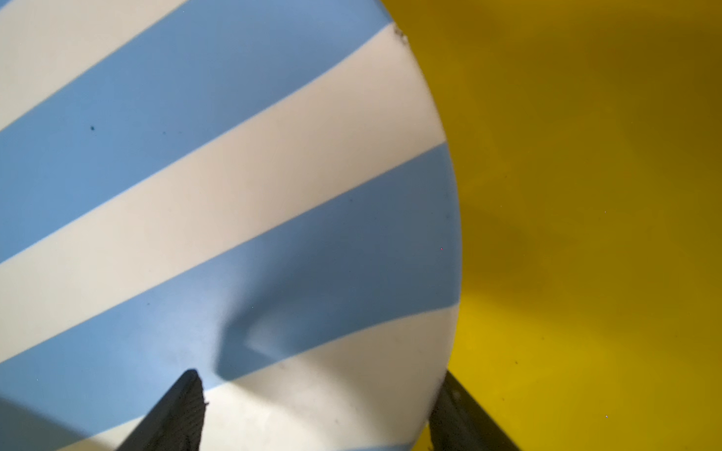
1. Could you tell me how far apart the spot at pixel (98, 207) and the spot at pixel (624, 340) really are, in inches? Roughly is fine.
roughly 7 in
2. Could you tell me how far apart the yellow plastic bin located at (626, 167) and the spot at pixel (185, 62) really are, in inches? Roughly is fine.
roughly 6 in
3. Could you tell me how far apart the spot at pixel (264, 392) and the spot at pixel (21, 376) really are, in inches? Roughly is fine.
roughly 3 in
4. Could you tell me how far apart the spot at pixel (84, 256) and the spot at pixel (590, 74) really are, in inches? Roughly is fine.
roughly 7 in
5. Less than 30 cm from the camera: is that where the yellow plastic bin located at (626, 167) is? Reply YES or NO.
YES
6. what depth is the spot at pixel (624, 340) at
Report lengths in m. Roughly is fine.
roughly 0.14 m
